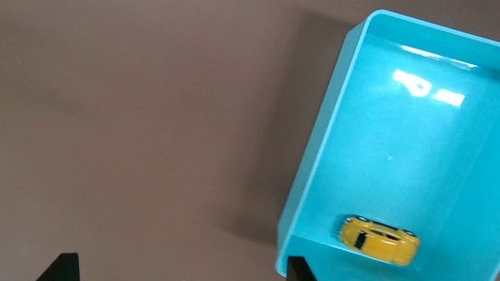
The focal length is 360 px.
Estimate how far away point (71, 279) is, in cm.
14.4
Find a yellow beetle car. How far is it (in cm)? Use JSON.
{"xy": [380, 241], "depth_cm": 47.8}
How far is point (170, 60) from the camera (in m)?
0.488
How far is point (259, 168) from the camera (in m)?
0.507
